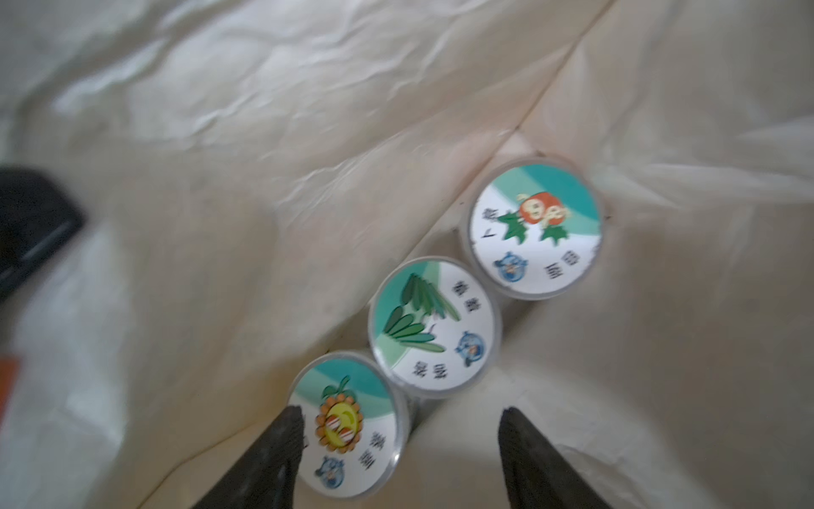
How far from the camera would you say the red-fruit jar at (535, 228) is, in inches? 6.7 in
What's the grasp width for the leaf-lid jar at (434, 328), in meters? 0.082 m
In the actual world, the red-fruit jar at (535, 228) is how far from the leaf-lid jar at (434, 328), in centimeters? 8.3 cm
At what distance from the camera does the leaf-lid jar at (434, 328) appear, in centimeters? 18.1 cm
